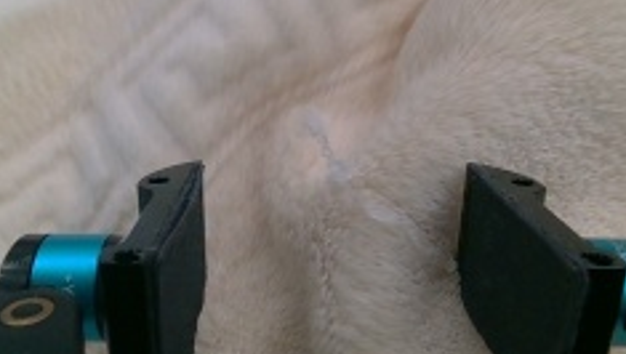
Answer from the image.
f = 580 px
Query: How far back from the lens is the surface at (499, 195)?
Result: 93 mm
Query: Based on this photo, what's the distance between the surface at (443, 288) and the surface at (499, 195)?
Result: 26 mm
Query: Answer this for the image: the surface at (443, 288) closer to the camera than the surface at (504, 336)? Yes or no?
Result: no
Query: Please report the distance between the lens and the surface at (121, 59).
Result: 151 mm
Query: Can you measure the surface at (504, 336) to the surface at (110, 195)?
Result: 82 mm
